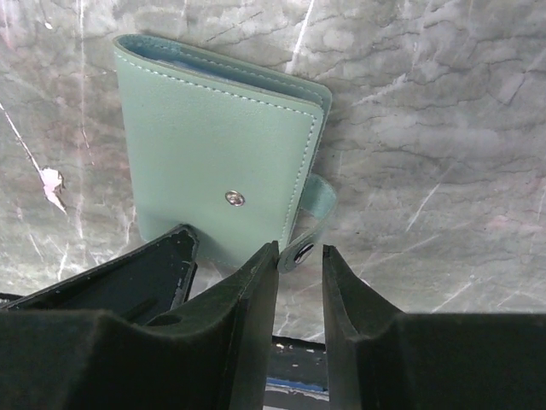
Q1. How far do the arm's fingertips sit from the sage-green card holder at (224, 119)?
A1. About 5.8 cm.

